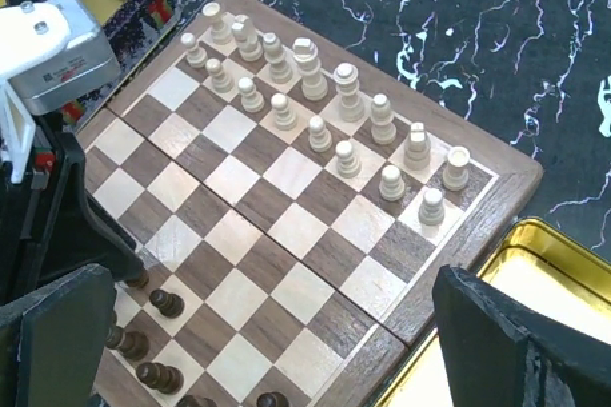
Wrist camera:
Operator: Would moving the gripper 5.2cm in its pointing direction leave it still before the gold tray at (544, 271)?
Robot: yes
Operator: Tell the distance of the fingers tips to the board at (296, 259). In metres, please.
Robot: 0.218m
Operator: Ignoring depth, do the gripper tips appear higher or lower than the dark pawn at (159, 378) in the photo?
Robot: higher
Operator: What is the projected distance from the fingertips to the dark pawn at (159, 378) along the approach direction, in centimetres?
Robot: 5.5cm
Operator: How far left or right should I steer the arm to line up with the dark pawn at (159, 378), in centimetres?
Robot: left 7.0cm
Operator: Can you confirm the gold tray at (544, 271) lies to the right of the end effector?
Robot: yes
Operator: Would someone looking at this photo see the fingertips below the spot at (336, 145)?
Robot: yes
